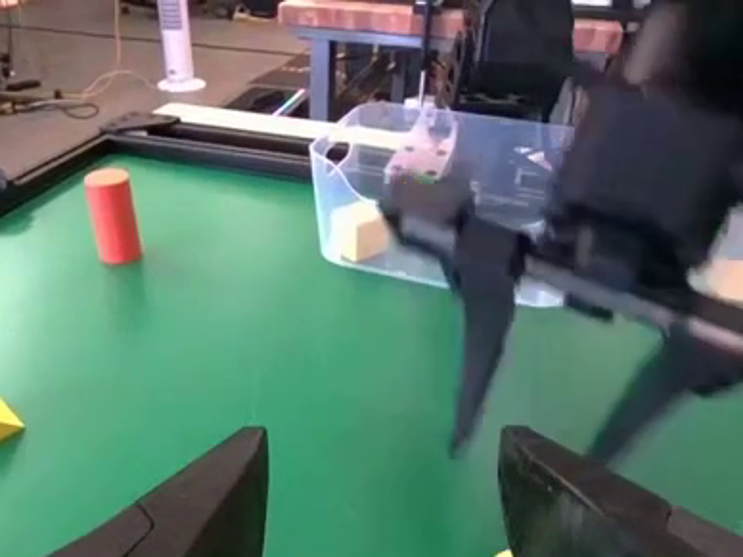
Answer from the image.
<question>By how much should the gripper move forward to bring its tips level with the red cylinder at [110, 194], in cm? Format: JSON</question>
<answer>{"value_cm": 33.0}</answer>
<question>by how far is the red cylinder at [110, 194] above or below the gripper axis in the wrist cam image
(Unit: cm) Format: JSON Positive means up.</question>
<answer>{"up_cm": 1.2}</answer>
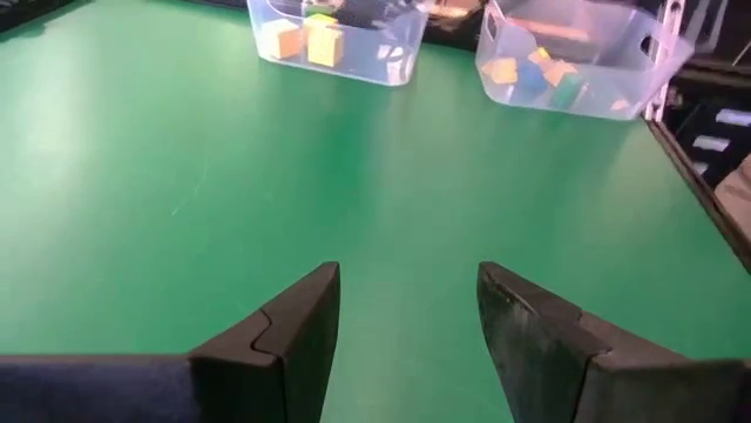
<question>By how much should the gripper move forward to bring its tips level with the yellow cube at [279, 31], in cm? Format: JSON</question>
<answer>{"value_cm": 34.1}</answer>
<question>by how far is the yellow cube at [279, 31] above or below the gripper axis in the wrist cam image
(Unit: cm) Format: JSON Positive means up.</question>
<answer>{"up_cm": 10.1}</answer>
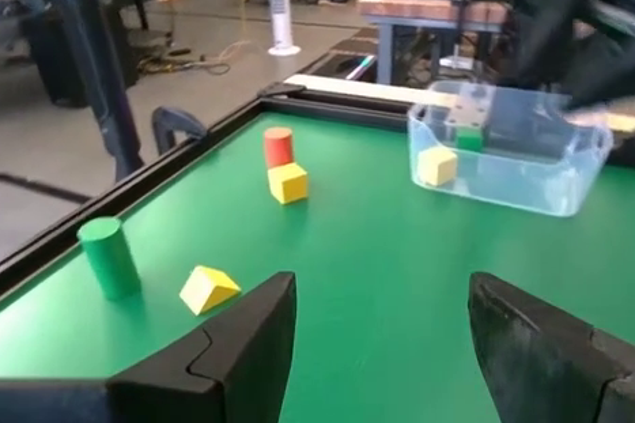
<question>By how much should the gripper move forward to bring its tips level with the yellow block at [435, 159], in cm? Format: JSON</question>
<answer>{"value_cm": 35.8}</answer>
